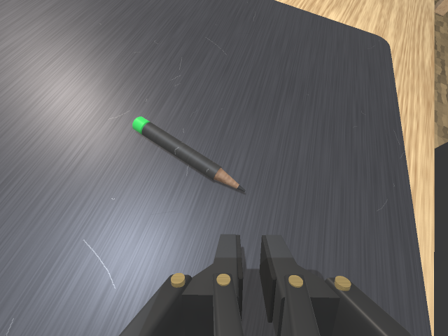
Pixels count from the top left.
1. please estimate depth for point (68, 221)
[m] Number only.
0.116
2. Would point (8, 11) be farther from the viewpoint than point (74, 235)?
Yes
3. Quick one: depth of the pen near (184, 152)? [m] Number only.
0.135
4. When you look at this picture and think about how far things are from the camera, which would you say is nearer, point (183, 109) or point (115, 194)?
point (115, 194)
5. How far is point (12, 211) from where the picture was taken? [m] Number only.
0.115
6. If I'm looking through this camera, how far away is point (320, 230)? [m] Number only.
0.136
